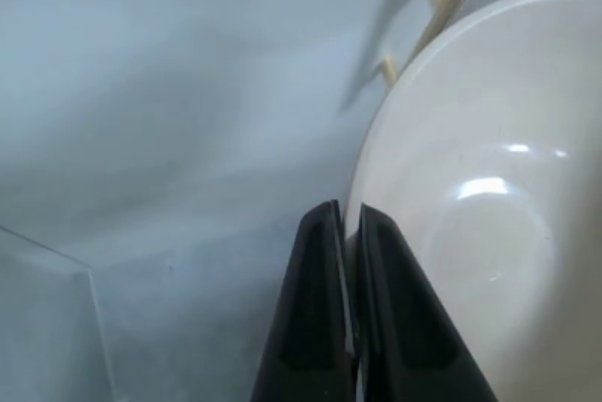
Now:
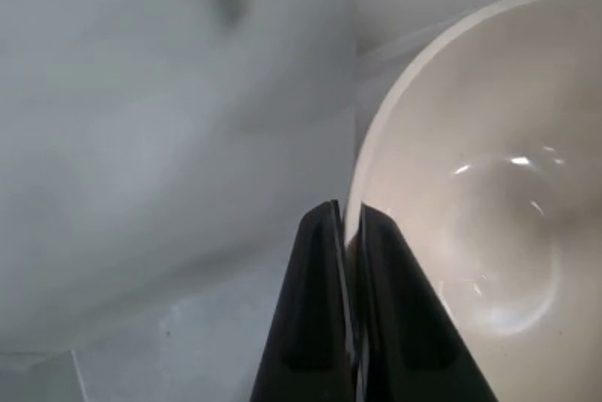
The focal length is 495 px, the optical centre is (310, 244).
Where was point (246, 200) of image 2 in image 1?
[292, 182]
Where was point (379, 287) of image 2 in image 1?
on the gripper
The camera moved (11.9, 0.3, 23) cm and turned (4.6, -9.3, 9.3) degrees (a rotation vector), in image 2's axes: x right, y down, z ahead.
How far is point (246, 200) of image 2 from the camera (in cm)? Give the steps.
Same point in image 1: (292, 182)
Lens distortion: small
Without the rotation = (292, 182) rotated by (-4.6, 9.3, -9.3) degrees = (366, 219)
Disparity in x = 366 − 246 = 120 px
Pixels from centre = 366 − 310 = 56 px
Depth = (focal length × move right − pixels from centre × move ahead) ÷ disparity = (495 × 11.9 − 56 × 23) ÷ 120 = (5890.5 − 1288) ÷ 120 = 4602.5 ÷ 120 = 38.4 cm
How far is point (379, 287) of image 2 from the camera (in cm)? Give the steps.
Same point in image 1: it moves with the camera, so can't triangulate
Depth by eye ≈ 9.4 cm
